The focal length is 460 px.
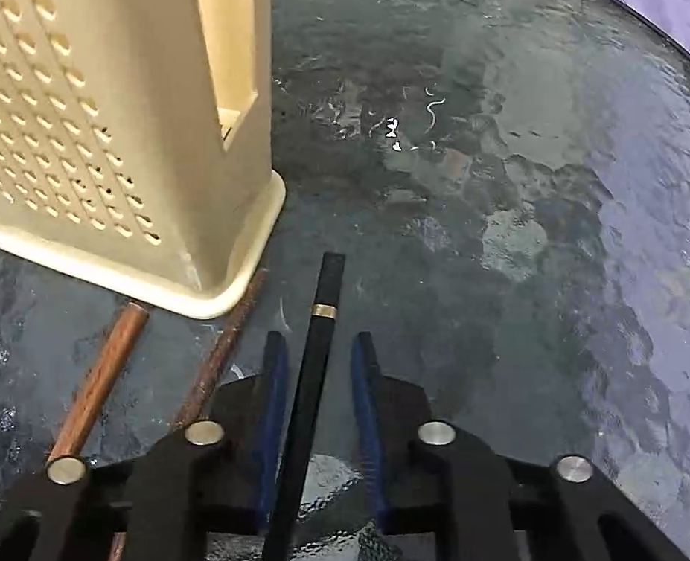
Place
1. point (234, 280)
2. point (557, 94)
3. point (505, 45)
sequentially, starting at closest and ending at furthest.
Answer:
point (234, 280) < point (557, 94) < point (505, 45)

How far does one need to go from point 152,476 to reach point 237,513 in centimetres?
1.5

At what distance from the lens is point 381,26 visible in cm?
23.3

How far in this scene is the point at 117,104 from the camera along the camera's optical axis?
0.067 meters

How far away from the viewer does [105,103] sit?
0.066 meters

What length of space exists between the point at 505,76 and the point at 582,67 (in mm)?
64

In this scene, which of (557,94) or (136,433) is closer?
(136,433)

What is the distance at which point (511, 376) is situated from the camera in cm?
13.5

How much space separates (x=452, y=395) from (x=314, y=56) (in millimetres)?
176

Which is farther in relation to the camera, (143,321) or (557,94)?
(557,94)

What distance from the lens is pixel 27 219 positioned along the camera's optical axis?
0.121 meters

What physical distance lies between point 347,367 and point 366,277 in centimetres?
3.2

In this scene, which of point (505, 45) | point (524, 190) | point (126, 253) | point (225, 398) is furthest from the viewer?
point (505, 45)

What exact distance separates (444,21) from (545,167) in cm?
12.6

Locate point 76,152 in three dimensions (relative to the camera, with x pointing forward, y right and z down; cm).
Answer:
(8.2, -5.7, -2.6)

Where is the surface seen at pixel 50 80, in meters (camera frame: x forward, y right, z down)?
(0.063, -0.052, -0.034)

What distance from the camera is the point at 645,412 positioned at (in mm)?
129

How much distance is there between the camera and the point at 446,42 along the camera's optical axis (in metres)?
0.229

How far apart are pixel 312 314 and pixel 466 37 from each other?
0.197 m

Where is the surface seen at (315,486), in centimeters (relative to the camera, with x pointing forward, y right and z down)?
(11.7, -0.7, 5.7)

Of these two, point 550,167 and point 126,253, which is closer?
point 126,253

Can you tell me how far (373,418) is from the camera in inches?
3.50

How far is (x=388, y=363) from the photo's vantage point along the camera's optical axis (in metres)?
0.136
